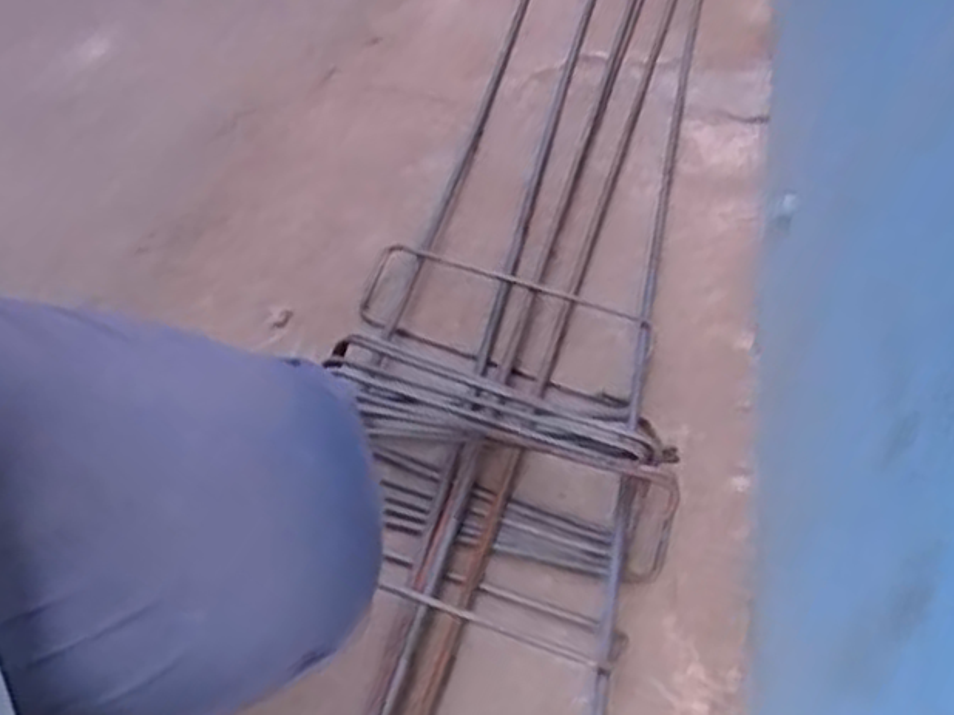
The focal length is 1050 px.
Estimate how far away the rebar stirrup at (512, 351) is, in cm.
90.5
